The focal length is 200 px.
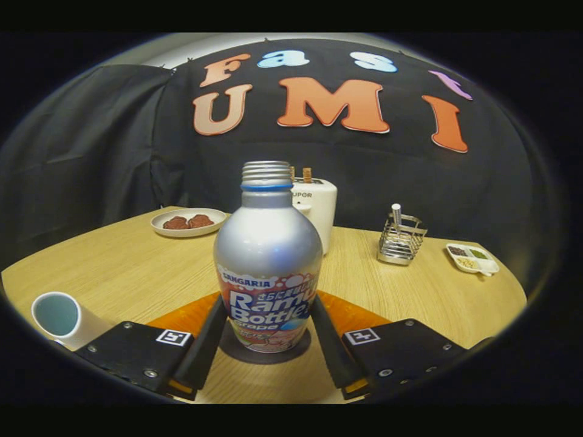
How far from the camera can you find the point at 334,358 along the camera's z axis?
0.072 meters

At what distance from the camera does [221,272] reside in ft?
0.333

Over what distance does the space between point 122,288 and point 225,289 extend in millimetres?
219

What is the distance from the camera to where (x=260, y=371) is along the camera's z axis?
11.8 centimetres

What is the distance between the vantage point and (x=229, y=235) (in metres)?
0.099

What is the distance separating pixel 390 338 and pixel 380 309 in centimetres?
17.3

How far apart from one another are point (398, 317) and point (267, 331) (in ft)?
0.604

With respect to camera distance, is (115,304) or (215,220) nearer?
(115,304)

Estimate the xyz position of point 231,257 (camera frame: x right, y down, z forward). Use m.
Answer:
(-0.030, 0.022, 0.095)

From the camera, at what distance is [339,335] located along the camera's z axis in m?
0.082

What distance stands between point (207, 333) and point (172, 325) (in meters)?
0.022

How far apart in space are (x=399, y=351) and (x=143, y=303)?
0.851 feet

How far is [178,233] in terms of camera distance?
368mm

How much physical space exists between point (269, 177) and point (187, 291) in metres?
0.210

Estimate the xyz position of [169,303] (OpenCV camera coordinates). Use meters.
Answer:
(-0.140, 0.115, 0.181)

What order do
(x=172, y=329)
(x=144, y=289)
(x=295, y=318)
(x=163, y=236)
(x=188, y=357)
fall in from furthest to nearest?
(x=163, y=236) → (x=144, y=289) → (x=295, y=318) → (x=172, y=329) → (x=188, y=357)

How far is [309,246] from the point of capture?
10.2 centimetres

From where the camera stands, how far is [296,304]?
0.106 meters

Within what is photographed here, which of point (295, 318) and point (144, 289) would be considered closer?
point (295, 318)

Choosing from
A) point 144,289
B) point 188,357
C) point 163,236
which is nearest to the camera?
point 188,357

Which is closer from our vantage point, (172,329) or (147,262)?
(172,329)

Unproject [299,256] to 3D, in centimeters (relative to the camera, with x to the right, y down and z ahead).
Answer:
(0.4, 2.1, 9.7)

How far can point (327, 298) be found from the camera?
0.424 ft
